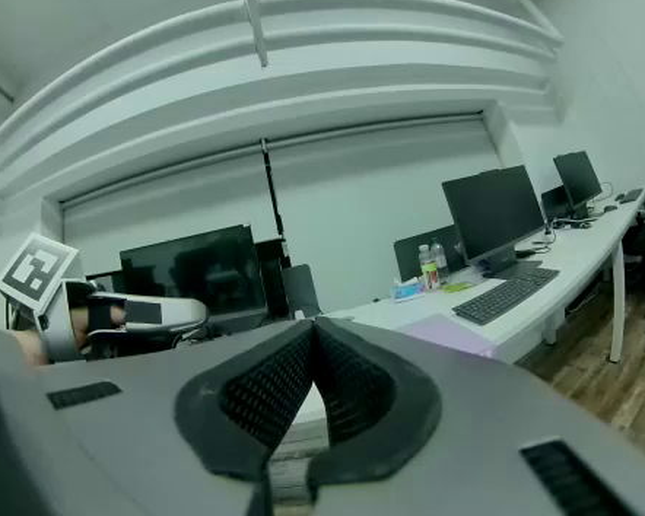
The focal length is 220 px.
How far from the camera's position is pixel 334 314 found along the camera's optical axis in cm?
98.8

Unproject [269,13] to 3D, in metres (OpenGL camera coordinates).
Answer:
(-0.215, 0.956, -0.526)

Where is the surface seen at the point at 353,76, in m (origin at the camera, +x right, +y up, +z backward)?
(0.194, 1.042, -0.995)

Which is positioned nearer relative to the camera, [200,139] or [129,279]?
[129,279]

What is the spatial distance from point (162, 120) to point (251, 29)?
0.756 m

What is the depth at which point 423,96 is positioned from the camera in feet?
3.503

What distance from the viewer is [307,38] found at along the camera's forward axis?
2.270ft

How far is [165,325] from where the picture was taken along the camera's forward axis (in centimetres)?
15.8

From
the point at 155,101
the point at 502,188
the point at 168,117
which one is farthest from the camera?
the point at 168,117

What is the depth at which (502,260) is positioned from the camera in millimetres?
818

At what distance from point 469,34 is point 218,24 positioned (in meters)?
1.372

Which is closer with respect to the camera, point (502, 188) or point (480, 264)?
point (502, 188)

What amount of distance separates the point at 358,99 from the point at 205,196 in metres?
1.091

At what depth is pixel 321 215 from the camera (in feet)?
4.109

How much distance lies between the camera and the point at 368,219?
127.2cm

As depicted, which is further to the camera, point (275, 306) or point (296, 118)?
point (296, 118)

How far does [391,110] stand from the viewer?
1.130m

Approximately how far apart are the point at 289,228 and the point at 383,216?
56.0 cm

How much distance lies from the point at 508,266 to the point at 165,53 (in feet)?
5.975

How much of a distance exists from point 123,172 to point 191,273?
102.4 centimetres

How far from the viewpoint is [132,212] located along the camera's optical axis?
116.9 cm

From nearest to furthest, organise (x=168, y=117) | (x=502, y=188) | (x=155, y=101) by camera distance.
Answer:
1. (x=502, y=188)
2. (x=155, y=101)
3. (x=168, y=117)

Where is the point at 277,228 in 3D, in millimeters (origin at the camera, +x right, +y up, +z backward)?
(-256, 167, -1238)
